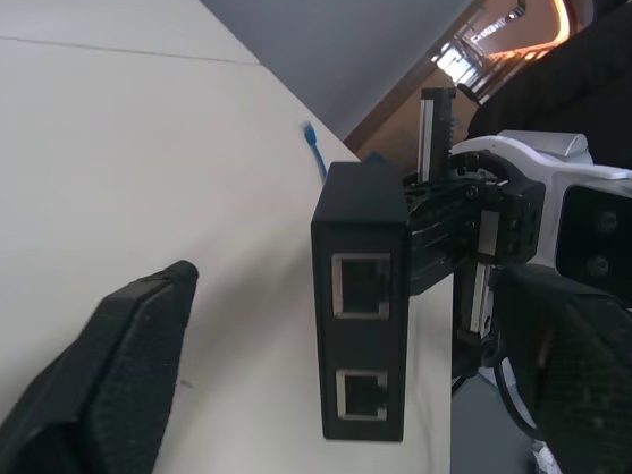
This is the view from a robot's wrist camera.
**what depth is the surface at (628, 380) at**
about 6.1 cm

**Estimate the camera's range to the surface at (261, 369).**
about 23.4 cm

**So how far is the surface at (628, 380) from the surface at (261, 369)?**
about 19.4 cm

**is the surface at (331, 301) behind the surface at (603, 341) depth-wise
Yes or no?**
yes

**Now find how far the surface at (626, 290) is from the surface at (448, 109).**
about 9.2 cm

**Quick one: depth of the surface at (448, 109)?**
about 18.4 cm

